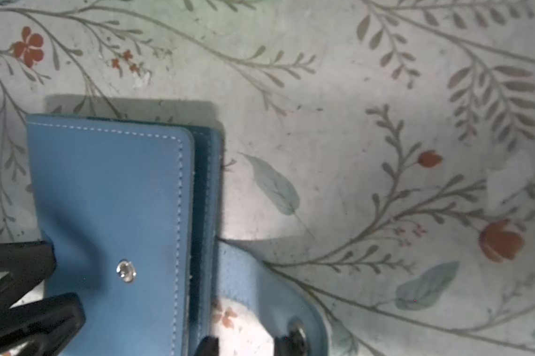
- Tell me: right or left, which way does the metal snap stud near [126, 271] have to move to be centred across the width of the photo?
- right
- Would going 0.017 meters forward leave the gripper's fingertips short of the metal snap stud?
- yes
